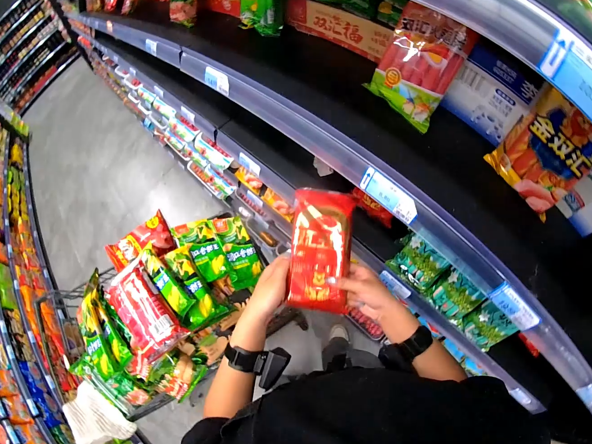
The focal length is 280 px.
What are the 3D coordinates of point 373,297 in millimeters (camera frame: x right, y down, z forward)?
(122, 119, 412)

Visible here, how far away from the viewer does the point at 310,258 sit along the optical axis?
1.490ft

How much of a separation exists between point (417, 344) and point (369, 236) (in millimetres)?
295

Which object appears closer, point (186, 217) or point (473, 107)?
point (473, 107)

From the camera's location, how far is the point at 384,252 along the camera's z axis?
1.981 feet

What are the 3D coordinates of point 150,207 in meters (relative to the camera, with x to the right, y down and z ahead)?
(-0.987, -0.104, 1.692)

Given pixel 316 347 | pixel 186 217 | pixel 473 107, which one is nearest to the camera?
pixel 473 107

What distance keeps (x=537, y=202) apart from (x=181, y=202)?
1.75 metres

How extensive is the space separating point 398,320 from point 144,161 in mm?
2095

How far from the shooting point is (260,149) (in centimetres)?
68.8

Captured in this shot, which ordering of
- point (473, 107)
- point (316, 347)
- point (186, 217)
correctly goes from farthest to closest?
point (186, 217)
point (316, 347)
point (473, 107)

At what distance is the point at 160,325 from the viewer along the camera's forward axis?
0.47 m

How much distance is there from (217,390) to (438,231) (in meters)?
0.38

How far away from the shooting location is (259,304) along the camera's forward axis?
0.39 meters

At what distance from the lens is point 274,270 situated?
16.50 inches

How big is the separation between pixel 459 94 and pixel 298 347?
1.31 metres

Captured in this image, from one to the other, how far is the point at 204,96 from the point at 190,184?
1.03 metres

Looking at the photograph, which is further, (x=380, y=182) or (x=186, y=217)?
(x=186, y=217)

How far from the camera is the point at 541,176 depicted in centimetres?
25.3

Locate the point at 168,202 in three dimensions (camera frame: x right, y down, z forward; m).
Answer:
(-0.832, -0.135, 1.673)

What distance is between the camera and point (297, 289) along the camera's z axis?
17.38 inches

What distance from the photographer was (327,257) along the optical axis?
453mm
